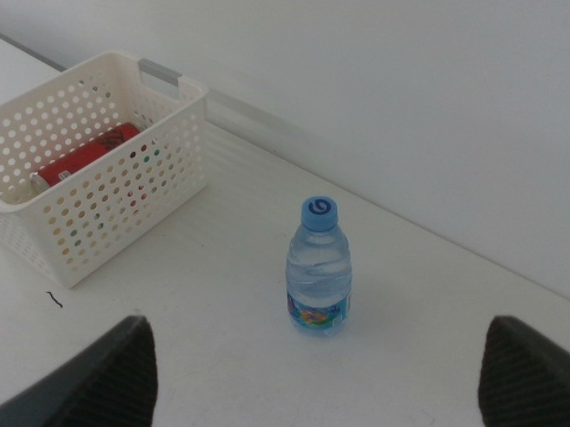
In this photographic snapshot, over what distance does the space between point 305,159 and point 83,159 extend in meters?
0.294

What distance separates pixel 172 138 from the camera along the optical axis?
2.016 feet

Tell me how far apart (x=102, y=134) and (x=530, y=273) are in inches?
22.41

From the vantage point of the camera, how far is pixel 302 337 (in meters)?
0.565

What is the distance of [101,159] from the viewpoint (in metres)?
0.533

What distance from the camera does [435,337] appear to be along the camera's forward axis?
56.3 centimetres

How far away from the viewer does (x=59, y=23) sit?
3.231ft

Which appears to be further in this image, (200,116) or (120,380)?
(200,116)

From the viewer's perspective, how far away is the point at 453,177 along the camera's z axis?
23.10 inches

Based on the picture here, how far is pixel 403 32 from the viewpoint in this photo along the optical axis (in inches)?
20.37

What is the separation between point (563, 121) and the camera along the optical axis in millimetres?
465

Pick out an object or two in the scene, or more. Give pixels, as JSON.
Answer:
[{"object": "red can", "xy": [88, 154]}]

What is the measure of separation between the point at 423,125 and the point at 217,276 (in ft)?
0.932

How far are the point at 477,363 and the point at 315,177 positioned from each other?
1.057 feet

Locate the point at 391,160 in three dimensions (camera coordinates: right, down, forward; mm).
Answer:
(126, -63, 636)

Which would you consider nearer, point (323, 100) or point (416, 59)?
point (416, 59)

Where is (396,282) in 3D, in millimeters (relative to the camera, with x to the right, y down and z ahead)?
(127, 80, 615)

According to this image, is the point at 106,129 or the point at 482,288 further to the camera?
the point at 106,129
